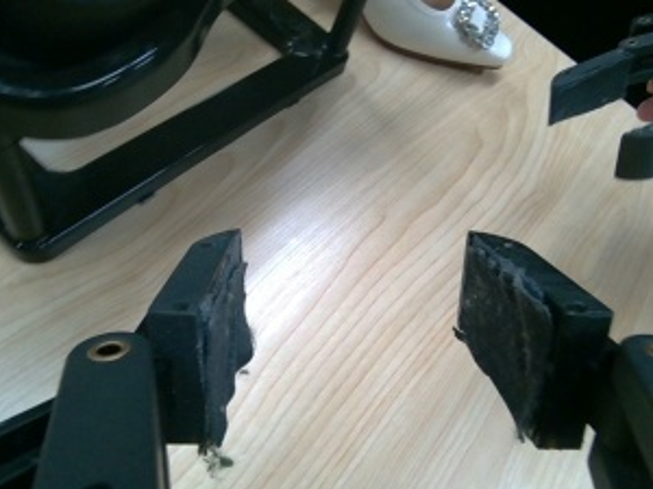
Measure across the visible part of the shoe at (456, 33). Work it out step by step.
True span ≈ 10.8 cm
Opposite edges: (375, 33), (503, 33)
Apparent span = 503 - 375 = 128 px
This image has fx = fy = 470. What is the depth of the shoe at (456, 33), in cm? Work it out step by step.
Depth = focal length * true span / apparent span = 470 * 10.8 / 128 = 39.7 cm
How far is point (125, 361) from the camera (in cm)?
6.8
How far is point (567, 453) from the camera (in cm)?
26.2
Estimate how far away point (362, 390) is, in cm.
24.4
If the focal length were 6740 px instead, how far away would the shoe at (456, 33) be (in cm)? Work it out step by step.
Depth = focal length * true span / apparent span = 6740 * 10.8 / 128 = 568.7 cm
